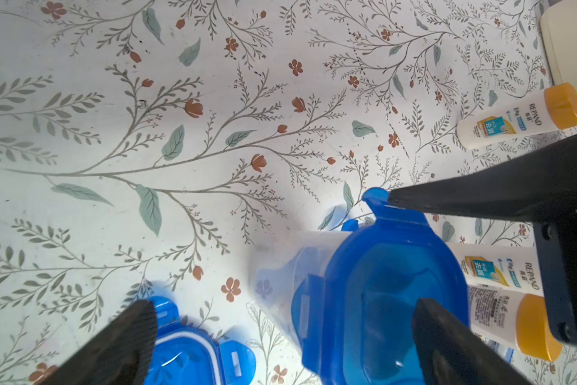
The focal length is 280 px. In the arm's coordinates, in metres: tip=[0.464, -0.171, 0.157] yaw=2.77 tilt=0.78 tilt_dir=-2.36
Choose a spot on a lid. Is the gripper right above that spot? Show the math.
Lid: at (199, 369)
Where the gripper would land: (224, 263)
Error right in the image ≈ -0.015 m
Error up in the image ≈ -0.069 m
Image right, in the arm's axes = (cos(yaw), sin(yaw)) = (cos(2.77), sin(2.77)) = (-0.932, 0.363)
Image up, in the arm's axes = (-sin(yaw), cos(yaw)) = (-0.363, -0.932)
Move = error right × image right + error up × image up = -0.015 × (-0.932, 0.363) + (-0.069) × (-0.363, -0.932) = (0.039, 0.059) m
Target = tip + move = (0.464, -0.171) + (0.039, 0.059) = (0.503, -0.112) m
Length of the move = √(0.039² + 0.059²) = 0.071 m
Lined up (within 0.02 m)? 0.071 ≥ 0.02, so no
